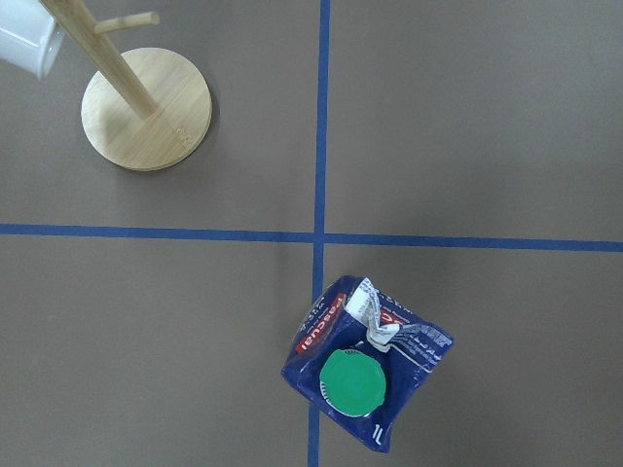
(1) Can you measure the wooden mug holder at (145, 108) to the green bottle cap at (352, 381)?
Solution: 326 mm
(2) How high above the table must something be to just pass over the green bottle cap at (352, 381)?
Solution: 195 mm
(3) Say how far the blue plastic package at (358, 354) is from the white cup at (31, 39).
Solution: 301 mm
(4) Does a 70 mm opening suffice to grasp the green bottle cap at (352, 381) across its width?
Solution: Yes
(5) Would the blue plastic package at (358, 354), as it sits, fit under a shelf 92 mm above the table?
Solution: No
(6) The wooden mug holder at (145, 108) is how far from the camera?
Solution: 422 mm
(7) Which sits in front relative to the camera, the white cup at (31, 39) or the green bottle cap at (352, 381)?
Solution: The green bottle cap
